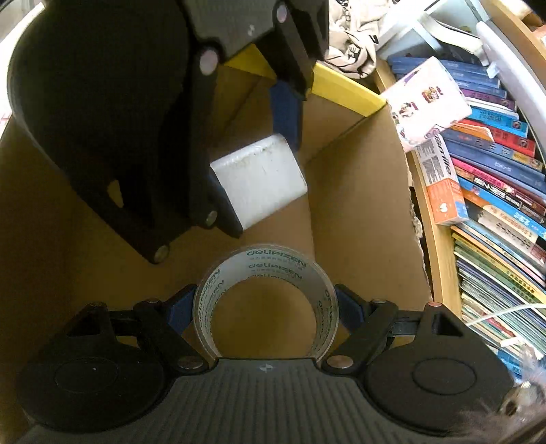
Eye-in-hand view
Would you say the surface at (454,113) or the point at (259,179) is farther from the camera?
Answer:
surface at (454,113)
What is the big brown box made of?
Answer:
It seems to be made of cardboard.
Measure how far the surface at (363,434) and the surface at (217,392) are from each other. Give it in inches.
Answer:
1
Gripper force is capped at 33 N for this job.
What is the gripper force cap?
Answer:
33 N
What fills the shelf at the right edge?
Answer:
Stacks of thin, colourful books fill it.
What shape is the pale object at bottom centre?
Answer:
A round ring
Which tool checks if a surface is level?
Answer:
A spirit level
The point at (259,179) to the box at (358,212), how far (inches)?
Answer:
3
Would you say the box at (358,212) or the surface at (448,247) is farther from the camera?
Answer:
surface at (448,247)
